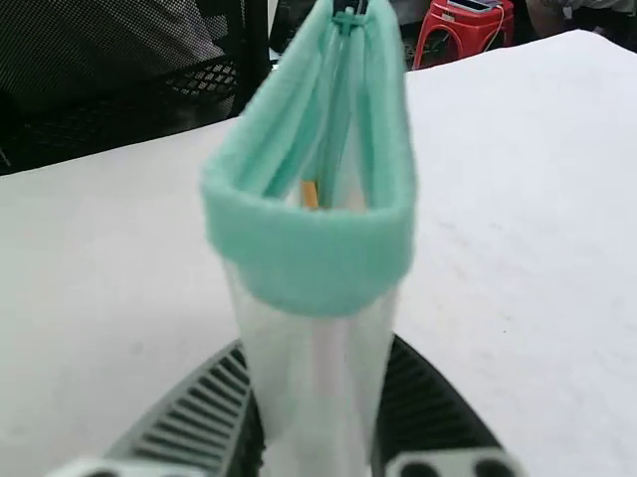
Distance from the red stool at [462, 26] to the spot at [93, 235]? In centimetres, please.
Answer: 167.4 cm.
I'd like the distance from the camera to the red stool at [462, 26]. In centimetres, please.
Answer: 166.4 cm.
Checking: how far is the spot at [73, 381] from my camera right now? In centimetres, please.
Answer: 27.3 cm.
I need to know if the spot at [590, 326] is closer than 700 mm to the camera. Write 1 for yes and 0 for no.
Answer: 1
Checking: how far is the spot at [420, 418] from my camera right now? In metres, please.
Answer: 0.089 m.
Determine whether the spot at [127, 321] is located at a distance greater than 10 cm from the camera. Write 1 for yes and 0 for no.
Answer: 1
